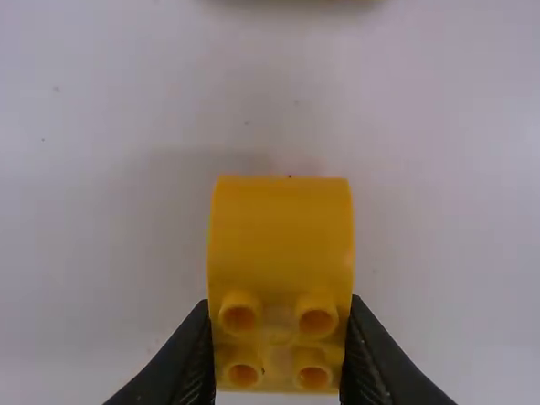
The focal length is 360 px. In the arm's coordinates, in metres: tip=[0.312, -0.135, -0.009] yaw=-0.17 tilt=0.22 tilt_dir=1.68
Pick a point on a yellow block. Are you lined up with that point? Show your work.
Yellow block: at (280, 231)
Going straight down, the gripper lands at: (278, 318)
Offset right in the image ~ 0.001 m
Offset up in the image ~ 0.028 m
Image right, in the arm's axes = (cos(yaw), sin(yaw)) = (cos(-0.17), sin(-0.17)) = (0.986, -0.169)
Image up, in the arm's axes = (-sin(yaw), cos(yaw)) = (0.169, 0.986)
Move = offset right * image right + offset up * image up = 0.001 * (0.986, -0.169) + 0.028 * (0.169, 0.986) = (0.006, 0.027) m
New position = tip + move = (0.312, -0.135) + (0.006, 0.027) = (0.318, -0.108) m
Distance to move = sqrt(0.006**2 + 0.027**2) = 0.028 m
Lined up (within 0.02 m)? 0.028 >= 0.02, so no
